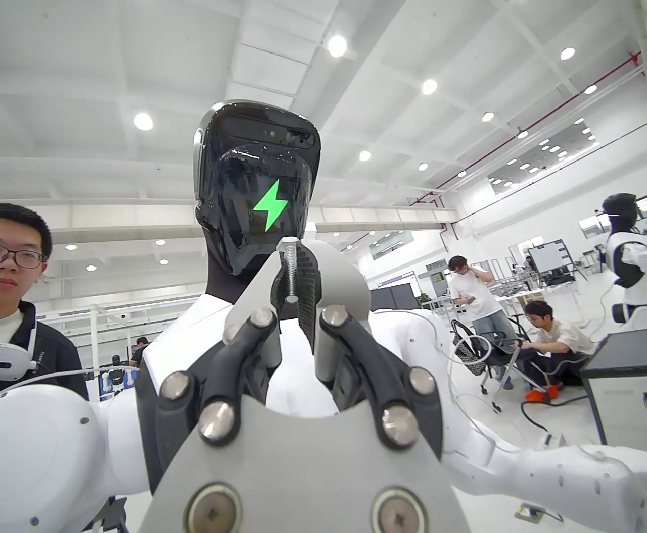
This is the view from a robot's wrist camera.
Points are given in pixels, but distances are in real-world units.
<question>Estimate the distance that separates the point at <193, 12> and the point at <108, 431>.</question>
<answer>3.57m</answer>
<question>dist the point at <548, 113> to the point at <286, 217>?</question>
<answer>7.07m</answer>
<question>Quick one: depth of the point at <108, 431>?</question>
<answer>0.20m</answer>
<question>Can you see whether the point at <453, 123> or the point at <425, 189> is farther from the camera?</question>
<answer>The point at <425, 189></answer>
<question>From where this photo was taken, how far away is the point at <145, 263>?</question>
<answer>5.62m</answer>
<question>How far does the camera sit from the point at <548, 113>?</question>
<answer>4.49m</answer>
